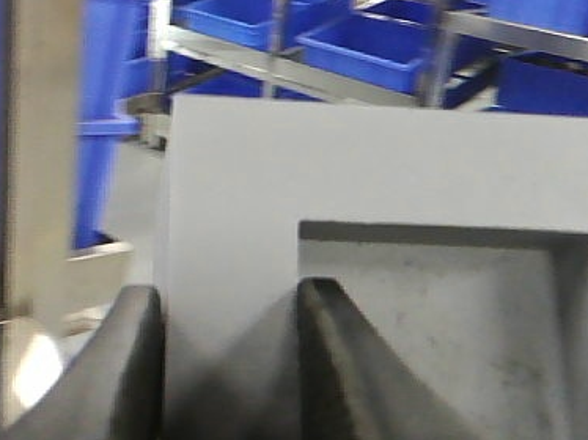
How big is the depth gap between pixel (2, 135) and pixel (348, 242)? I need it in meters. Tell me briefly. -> The front-to-back separation from pixel (348, 242) back to pixel (2, 135) is 0.555 m.
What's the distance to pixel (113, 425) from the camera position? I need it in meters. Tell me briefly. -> Along the camera's viewing axis, pixel (113, 425) is 0.080 m out.
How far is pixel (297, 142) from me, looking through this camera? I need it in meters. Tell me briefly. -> The distance between the lens and pixel (297, 142) is 0.133 m.
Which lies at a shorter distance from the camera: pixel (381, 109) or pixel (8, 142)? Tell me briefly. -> Of the two, pixel (381, 109) and pixel (8, 142), the one nearest the camera is pixel (381, 109).
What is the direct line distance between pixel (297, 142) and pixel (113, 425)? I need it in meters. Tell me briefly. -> In the real scene, pixel (297, 142) and pixel (113, 425) are separated by 0.065 m, point to point.
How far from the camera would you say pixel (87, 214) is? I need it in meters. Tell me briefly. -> In this image, the depth of pixel (87, 214) is roughly 0.914 m.
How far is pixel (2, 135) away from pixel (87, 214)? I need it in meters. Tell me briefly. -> Measured in 3D, the distance from pixel (2, 135) to pixel (87, 214) is 0.231 m.
